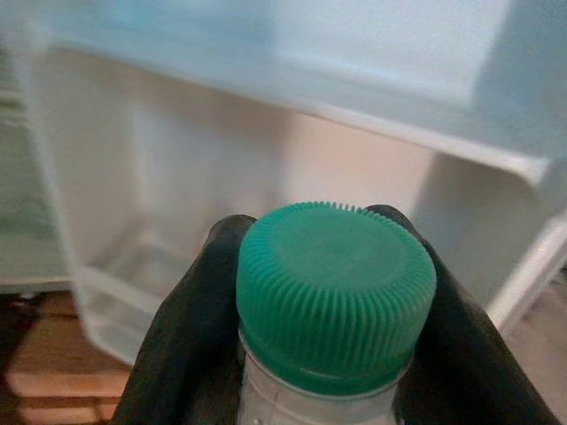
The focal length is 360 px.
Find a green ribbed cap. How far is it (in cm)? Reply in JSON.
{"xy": [339, 279], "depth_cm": 5.7}
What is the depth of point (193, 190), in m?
0.346
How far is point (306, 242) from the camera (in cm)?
6.3
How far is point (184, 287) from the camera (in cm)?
6.2
